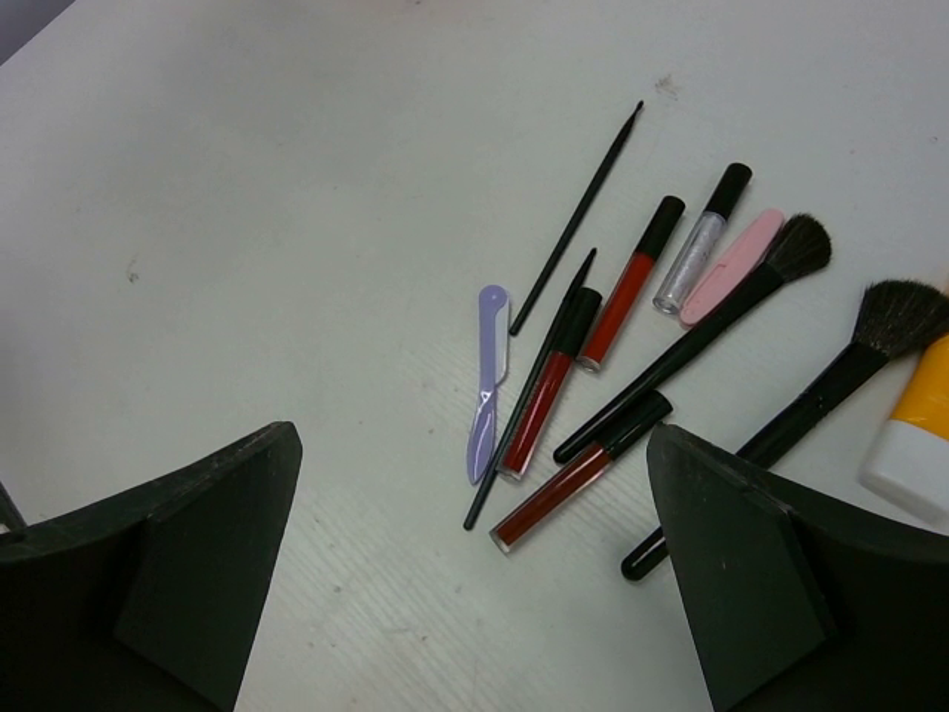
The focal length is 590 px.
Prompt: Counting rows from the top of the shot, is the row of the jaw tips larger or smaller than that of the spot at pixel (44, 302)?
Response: Larger

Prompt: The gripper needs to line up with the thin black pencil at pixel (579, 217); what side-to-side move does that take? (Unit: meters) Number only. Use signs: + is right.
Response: 0.059

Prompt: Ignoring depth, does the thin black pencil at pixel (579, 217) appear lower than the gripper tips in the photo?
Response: Nope

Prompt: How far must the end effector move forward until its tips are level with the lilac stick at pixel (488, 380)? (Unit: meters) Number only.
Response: 0.103

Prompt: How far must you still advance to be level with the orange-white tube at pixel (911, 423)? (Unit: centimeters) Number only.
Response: 5.5

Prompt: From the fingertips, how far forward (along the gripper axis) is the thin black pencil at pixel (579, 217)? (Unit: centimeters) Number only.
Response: 18.6

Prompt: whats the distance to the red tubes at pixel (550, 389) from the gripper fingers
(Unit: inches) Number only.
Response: 5.5

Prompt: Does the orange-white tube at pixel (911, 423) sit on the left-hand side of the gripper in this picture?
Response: Nope

